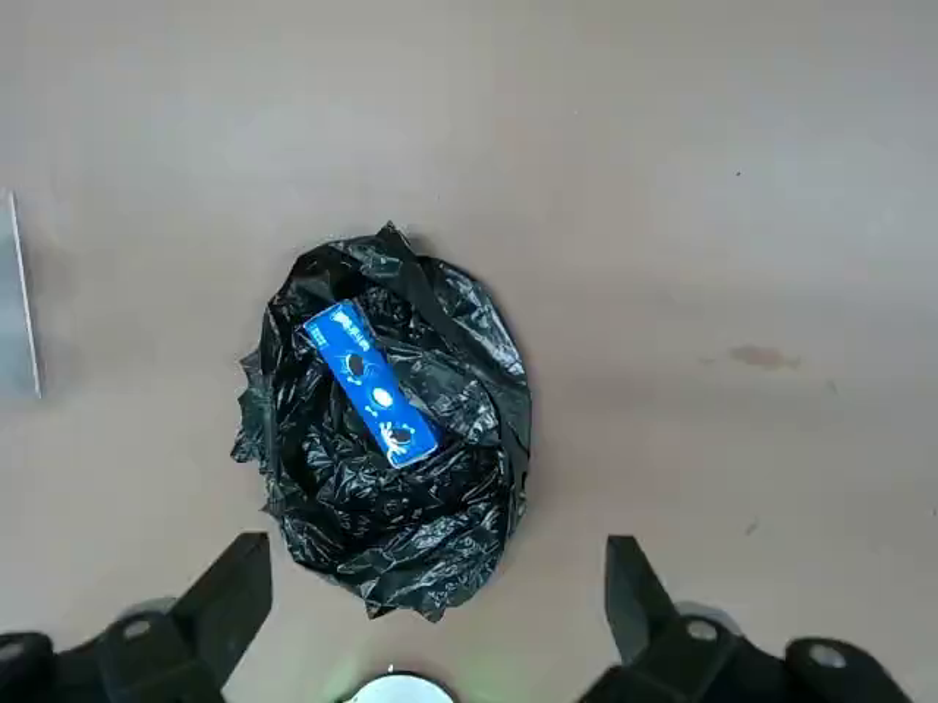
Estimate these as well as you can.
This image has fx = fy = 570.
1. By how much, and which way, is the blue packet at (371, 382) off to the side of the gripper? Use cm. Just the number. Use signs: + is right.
-9.8
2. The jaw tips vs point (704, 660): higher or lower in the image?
higher
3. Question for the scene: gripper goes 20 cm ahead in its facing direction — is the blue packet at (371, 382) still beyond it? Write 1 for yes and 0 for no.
1
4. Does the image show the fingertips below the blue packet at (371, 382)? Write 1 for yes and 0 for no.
1
